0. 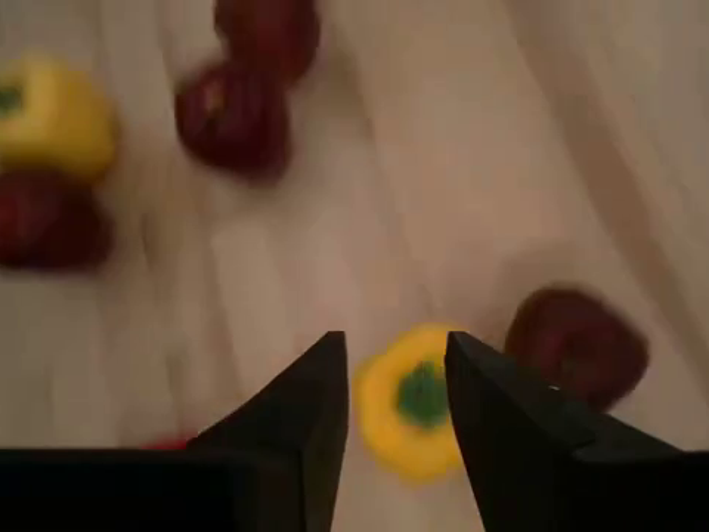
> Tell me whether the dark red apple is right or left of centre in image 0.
left
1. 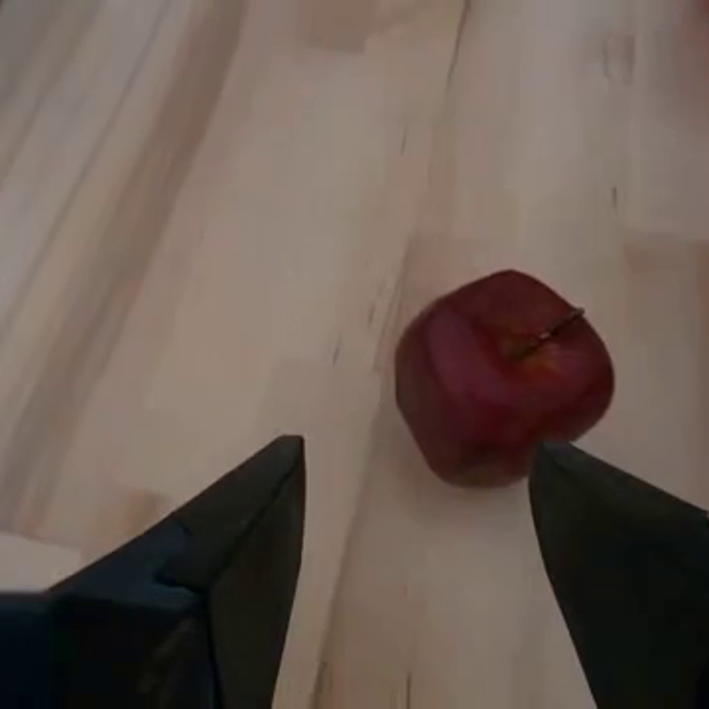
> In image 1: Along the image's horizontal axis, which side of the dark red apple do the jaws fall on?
left
